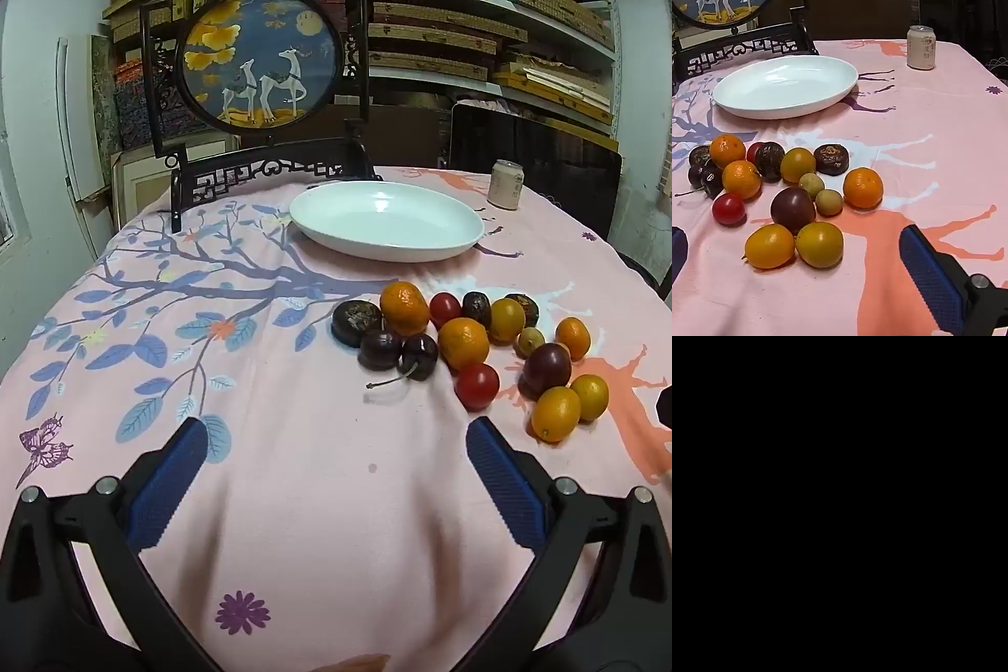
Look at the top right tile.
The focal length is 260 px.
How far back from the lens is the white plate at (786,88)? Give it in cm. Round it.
45 centimeters.
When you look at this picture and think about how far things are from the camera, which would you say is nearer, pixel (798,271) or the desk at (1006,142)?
Pixel (798,271) is closer.
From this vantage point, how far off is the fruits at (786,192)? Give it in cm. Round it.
21 centimeters, roughly.
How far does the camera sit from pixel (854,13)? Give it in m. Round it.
1.12 meters.
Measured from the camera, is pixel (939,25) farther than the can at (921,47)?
Yes
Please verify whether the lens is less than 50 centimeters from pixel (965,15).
No
